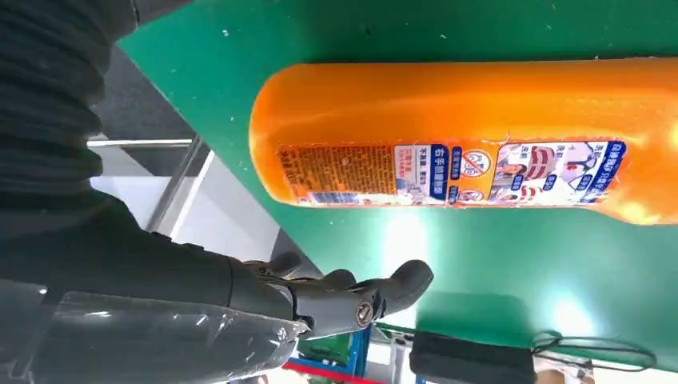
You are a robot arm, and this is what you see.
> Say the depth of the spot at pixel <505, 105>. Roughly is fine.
About 0.17 metres from the camera.
